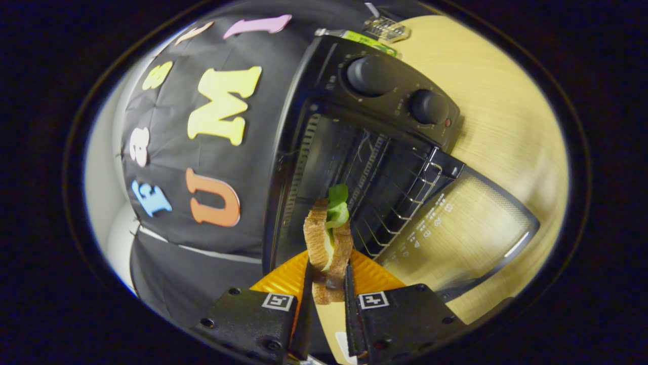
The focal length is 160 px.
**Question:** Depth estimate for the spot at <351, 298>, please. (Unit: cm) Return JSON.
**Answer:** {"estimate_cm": 6.5}

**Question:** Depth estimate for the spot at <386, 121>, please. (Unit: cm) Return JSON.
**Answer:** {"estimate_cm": 11.6}

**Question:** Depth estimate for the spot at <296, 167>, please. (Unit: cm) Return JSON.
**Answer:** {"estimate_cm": 12.7}

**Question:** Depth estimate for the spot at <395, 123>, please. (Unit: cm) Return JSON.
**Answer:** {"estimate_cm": 11.8}

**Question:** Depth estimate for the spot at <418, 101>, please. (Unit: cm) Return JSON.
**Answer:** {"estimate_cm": 10.3}

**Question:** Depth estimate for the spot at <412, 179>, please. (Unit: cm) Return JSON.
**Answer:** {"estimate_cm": 17.5}

